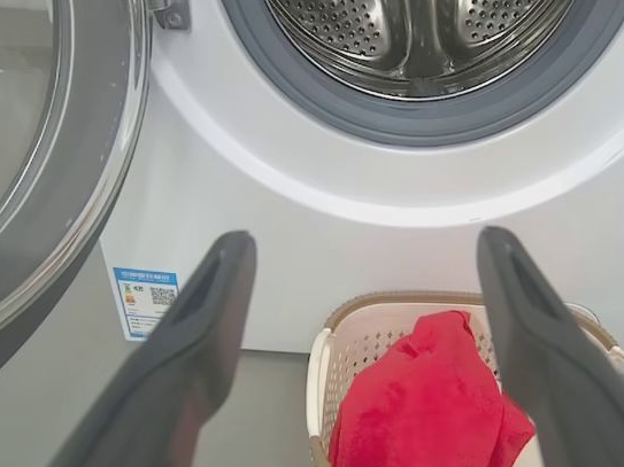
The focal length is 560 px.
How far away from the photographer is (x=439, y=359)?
48.2cm

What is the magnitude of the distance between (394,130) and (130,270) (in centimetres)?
32.5

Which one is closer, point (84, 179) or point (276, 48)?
point (84, 179)

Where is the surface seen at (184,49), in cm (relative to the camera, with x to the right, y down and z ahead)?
(-11.4, -16.6, 50.0)

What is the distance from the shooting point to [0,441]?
0.591m

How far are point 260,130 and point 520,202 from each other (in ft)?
0.863

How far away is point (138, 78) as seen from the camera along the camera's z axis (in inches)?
14.00

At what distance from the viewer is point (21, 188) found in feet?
1.166

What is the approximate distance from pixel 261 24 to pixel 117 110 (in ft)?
0.596

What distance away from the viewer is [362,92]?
0.508 m

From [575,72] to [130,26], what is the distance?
359mm

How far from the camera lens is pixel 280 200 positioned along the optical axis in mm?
585

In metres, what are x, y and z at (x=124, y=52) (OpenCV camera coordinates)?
(-0.116, -0.114, 0.349)

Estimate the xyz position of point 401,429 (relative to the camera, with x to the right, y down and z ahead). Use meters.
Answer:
(0.076, 0.165, 0.472)

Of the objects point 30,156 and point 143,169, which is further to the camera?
point 143,169

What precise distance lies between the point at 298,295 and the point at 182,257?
13.7cm

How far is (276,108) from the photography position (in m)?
0.523

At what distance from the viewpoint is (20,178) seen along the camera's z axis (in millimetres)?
355

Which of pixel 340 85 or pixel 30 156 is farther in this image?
pixel 340 85

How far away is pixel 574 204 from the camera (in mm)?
507

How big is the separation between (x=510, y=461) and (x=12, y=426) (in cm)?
49.4
